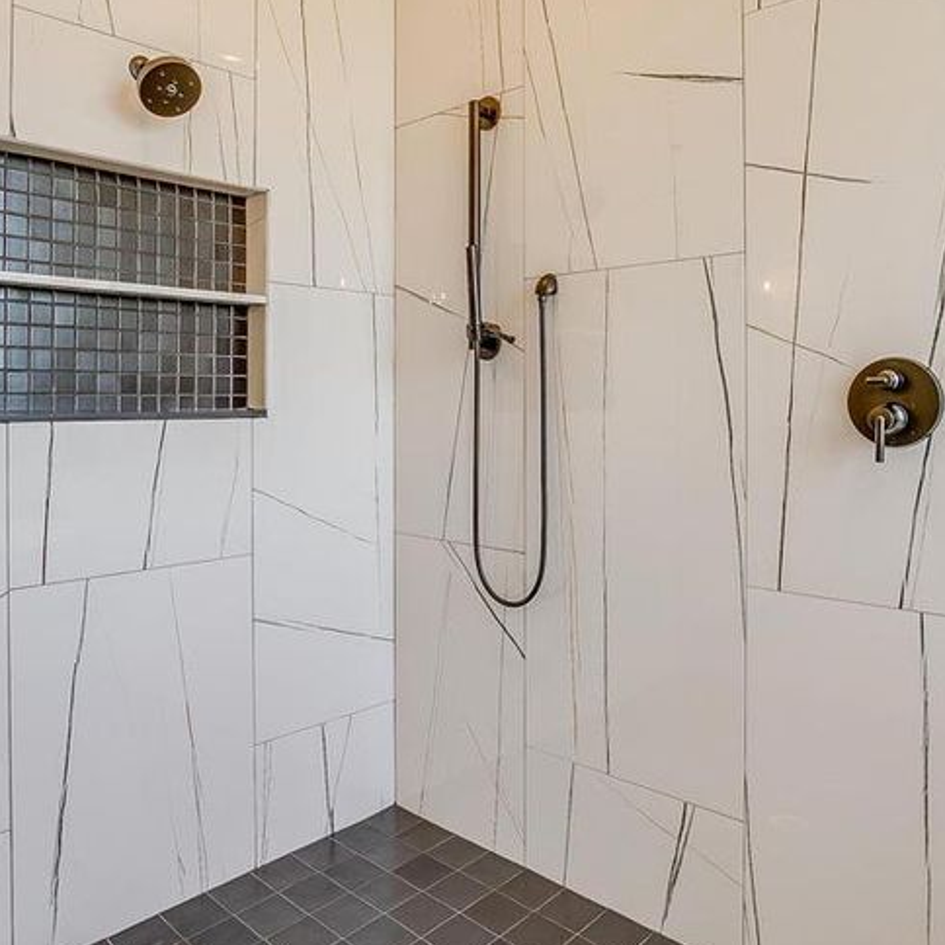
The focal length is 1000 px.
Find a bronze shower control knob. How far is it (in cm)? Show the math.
Pixel: (895, 403)
Edges: (862, 434), (928, 369)
Size in the image = sqrt((928 - 862)**2 + (434 - 369)**2) = 93 px
Physical size ~ 16.7 cm
Distance = focal length * physical size / size in the image = 1000 * 16.7 / 93 = 179.6 cm
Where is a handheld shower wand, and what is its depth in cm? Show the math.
Pixel: (491, 350)
Edges: (483, 100), (514, 608)
Size in the image = sqrt((514 - 483)**2 + (608 - 100)**2) = 509 px
Physical size ~ 122.6 cm
Distance = focal length * physical size / size in the image = 1000 * 122.6 / 509 = 240.9 cm
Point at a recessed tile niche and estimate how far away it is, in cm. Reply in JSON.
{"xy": [112, 289], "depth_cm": 219.0}
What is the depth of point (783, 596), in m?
1.981
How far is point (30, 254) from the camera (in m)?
2.119
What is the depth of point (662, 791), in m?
2.145
